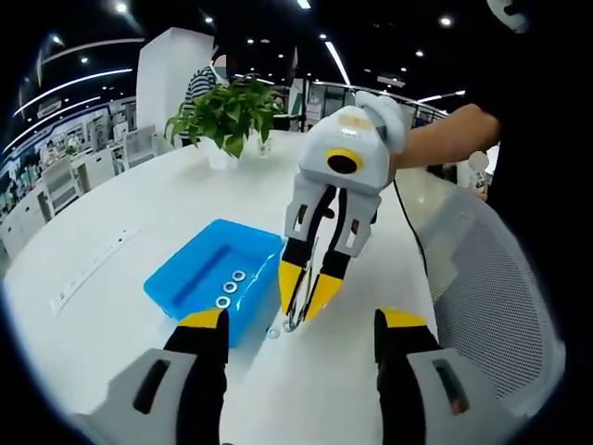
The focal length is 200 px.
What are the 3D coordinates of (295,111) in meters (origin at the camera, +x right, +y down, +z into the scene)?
(-0.056, -1.119, 1.741)

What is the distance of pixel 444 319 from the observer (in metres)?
0.224

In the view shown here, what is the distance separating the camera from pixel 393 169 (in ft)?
0.685

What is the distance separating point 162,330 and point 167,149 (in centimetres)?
294.6

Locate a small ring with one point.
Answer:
[274,331]

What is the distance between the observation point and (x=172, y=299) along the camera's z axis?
20.5 cm

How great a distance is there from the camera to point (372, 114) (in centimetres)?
13.1

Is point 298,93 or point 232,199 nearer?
point 232,199

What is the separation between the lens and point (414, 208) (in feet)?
7.895

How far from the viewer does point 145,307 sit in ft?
0.616

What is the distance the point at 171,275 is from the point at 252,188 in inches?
14.04

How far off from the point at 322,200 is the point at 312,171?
0.034 m

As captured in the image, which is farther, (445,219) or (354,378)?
(445,219)

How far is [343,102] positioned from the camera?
5.331 meters

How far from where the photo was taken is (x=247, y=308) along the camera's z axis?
200mm

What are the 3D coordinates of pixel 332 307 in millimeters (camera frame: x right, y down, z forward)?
(41, 110, 239)

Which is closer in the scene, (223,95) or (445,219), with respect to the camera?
(445,219)

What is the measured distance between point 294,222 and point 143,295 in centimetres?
24.8
